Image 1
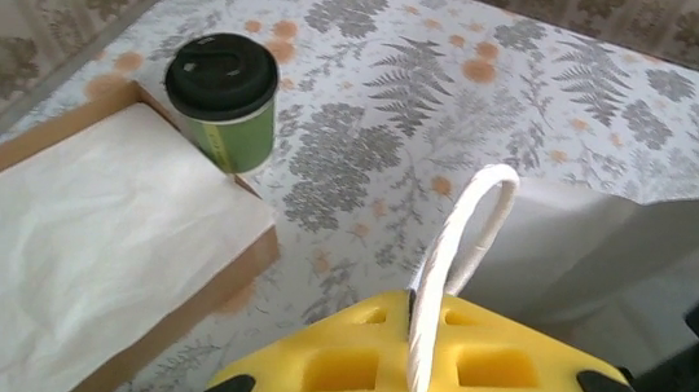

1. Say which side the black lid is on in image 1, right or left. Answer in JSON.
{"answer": "left"}
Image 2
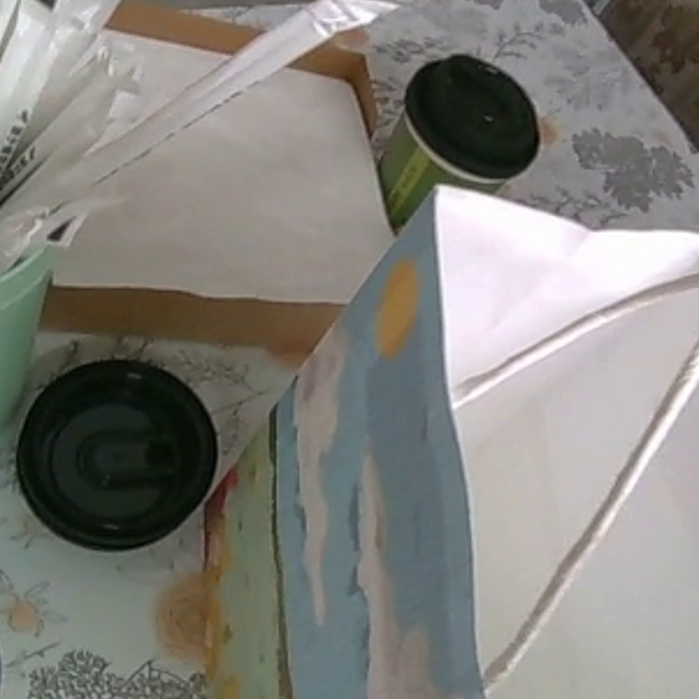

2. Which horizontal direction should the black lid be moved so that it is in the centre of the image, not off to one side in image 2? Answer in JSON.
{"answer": "right"}
